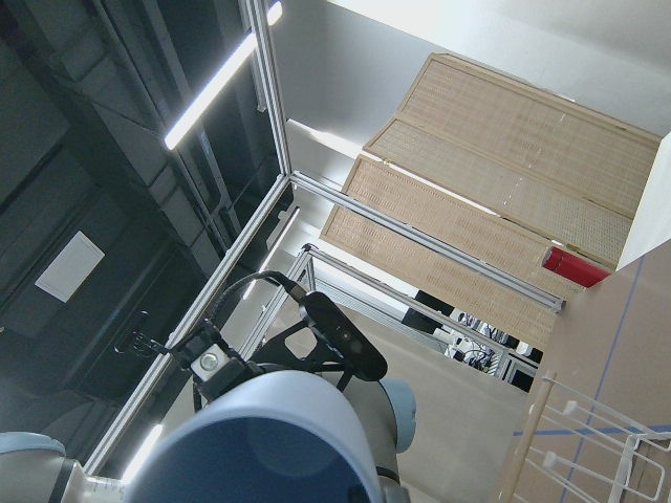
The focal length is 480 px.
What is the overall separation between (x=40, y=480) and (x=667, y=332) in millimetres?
937

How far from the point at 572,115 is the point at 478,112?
426mm

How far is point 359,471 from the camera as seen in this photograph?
0.134 metres

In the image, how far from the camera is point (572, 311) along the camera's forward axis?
1.283 metres

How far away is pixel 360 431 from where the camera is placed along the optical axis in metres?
0.165

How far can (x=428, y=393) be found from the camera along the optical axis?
72.35 inches

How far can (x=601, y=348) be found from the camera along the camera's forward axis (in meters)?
1.004

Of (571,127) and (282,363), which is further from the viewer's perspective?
(571,127)

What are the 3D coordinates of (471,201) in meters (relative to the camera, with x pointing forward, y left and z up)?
(1.920, -0.538, 0.191)

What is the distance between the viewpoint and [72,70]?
2.687m

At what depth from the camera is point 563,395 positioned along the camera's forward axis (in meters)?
1.077

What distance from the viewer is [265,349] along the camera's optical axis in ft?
1.278

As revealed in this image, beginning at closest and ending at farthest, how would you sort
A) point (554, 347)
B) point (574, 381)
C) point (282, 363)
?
1. point (282, 363)
2. point (574, 381)
3. point (554, 347)

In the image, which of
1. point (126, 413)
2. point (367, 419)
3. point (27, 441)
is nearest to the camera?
point (367, 419)

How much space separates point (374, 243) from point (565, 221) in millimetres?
763

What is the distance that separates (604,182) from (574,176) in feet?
0.423

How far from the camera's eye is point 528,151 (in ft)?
7.004

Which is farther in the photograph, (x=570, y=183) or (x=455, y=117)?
(x=455, y=117)

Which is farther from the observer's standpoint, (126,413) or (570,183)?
(570,183)

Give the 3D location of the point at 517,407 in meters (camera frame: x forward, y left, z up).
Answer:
(1.805, -0.678, -0.588)

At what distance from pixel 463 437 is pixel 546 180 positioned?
1.124m

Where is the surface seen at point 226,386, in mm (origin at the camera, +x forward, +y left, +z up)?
(247, 55, -70)

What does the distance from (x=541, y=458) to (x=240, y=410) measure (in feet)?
3.530
